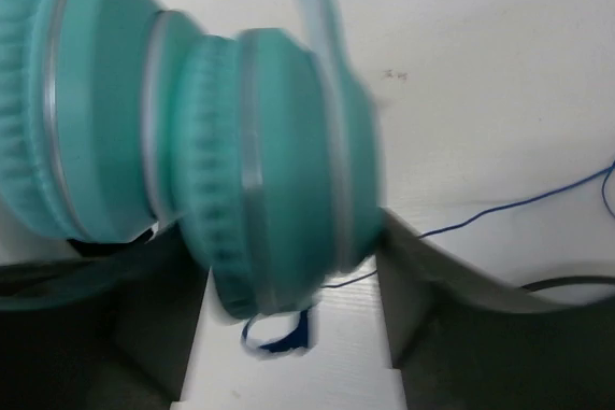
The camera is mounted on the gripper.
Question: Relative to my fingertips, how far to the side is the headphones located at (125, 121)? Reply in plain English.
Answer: 1.6 inches to the left to line up with the headphones.

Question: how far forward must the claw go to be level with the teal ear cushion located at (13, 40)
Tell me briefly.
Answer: Something like 0.3 inches.

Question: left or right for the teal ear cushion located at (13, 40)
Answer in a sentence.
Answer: The answer is left.

